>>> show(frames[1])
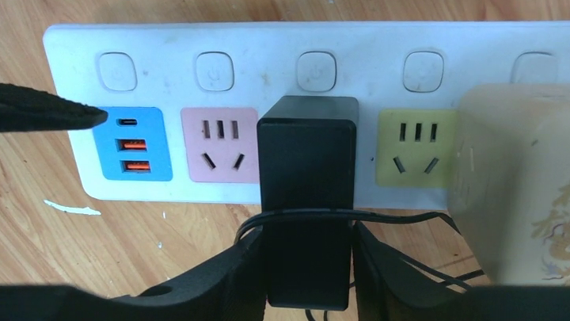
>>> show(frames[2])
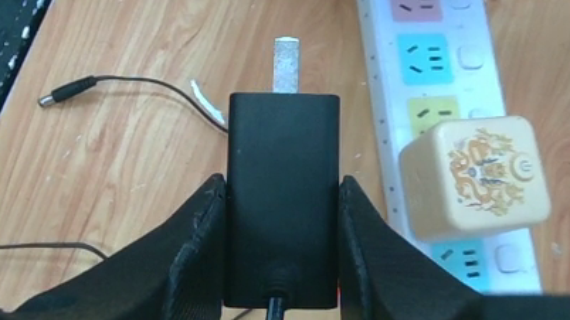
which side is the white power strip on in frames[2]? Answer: right
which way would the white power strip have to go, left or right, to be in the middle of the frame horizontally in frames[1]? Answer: right
